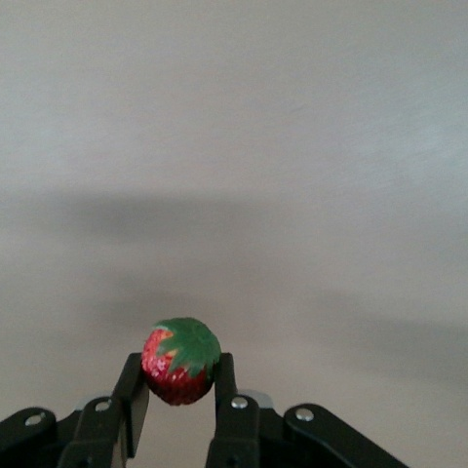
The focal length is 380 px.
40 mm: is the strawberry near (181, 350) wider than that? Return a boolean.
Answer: false
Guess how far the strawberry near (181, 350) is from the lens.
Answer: around 134 mm
